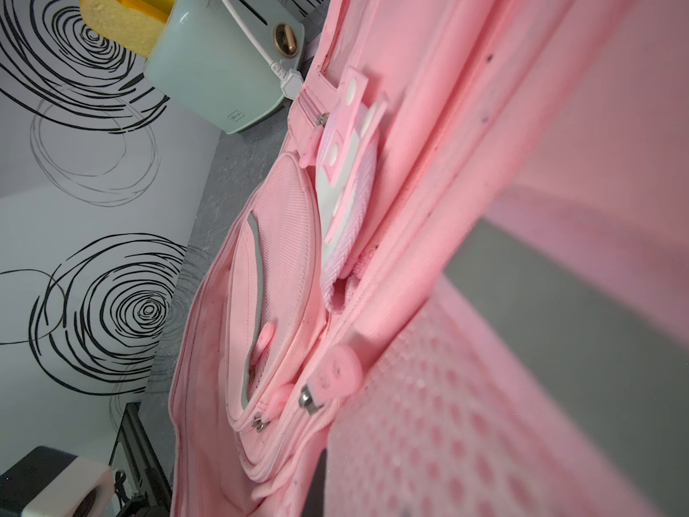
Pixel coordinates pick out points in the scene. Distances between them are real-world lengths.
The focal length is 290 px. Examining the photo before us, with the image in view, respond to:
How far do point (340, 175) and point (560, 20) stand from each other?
0.299ft

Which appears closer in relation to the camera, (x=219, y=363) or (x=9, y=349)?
(x=219, y=363)

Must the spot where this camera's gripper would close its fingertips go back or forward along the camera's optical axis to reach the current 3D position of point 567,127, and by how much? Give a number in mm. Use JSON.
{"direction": "back", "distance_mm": 37}

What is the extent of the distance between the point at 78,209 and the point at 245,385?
0.514m

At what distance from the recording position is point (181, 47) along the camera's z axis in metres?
0.346

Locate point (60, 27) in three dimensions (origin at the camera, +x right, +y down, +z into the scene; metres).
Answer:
(-0.464, -0.353, 0.481)

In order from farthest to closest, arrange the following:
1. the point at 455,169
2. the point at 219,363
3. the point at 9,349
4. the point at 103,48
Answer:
1. the point at 103,48
2. the point at 9,349
3. the point at 219,363
4. the point at 455,169

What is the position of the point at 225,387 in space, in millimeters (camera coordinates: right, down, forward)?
(-88, 89, 214)

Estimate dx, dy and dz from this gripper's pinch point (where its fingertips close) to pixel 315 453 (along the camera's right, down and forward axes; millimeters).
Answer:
(-13, 20, 20)

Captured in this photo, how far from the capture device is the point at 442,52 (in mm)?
94

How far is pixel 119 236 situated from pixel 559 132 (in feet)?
2.164

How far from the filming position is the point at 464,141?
0.079 metres

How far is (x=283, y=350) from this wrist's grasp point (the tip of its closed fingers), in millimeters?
81

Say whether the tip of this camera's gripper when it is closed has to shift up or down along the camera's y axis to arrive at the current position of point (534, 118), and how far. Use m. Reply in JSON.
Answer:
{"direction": "up", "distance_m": 0.080}

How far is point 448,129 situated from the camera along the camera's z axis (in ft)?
0.321

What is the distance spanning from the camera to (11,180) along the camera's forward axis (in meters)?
0.444

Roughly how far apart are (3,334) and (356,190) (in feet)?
2.061

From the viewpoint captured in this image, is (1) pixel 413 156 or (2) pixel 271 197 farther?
(2) pixel 271 197

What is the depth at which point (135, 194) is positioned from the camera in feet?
1.806

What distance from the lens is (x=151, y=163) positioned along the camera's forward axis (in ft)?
1.862

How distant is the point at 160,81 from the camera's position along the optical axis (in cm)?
40.1

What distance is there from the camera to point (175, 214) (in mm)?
592

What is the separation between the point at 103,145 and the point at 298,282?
566 millimetres

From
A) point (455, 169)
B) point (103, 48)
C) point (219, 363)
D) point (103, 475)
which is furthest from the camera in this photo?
point (103, 48)

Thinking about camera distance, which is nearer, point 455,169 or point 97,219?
point 455,169

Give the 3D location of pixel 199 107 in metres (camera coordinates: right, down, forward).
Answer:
(-0.221, -0.214, 0.445)

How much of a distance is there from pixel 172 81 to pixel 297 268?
377mm
